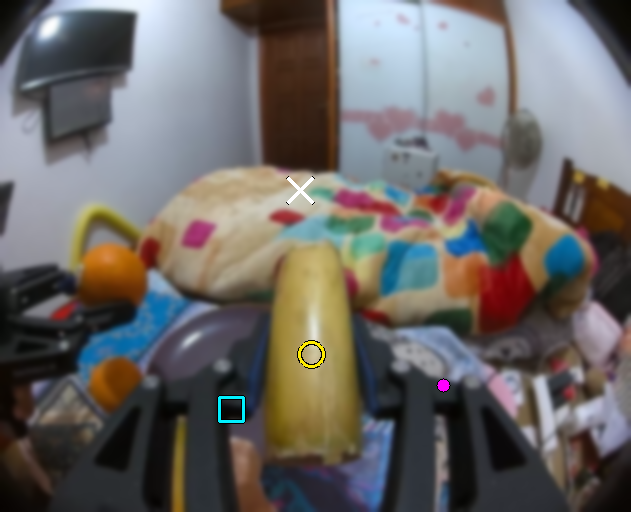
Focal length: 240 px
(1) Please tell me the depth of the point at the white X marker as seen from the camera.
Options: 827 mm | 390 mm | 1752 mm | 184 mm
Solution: 827 mm
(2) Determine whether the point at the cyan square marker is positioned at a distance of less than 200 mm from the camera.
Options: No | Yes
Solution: Yes
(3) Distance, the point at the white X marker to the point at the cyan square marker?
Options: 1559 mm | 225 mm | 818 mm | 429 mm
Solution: 818 mm
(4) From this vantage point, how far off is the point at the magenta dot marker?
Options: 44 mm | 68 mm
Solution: 68 mm
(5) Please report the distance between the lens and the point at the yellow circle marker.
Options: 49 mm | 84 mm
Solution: 84 mm
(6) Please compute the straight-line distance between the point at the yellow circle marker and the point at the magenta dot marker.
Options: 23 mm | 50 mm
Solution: 50 mm
